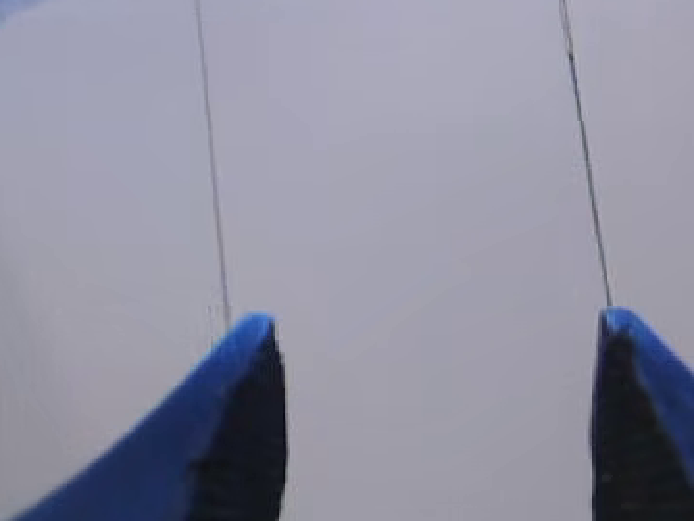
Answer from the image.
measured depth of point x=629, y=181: 580 millimetres
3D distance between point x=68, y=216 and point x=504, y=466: 504 millimetres
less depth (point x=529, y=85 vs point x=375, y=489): Point x=529, y=85
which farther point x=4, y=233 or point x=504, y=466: Point x=4, y=233
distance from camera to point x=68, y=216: 933 millimetres
